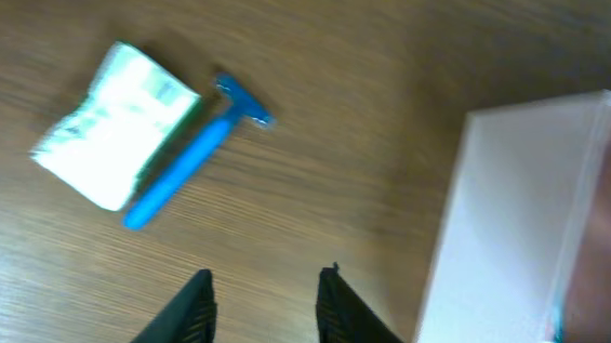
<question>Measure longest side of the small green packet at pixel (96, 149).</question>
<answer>0.084 m</answer>
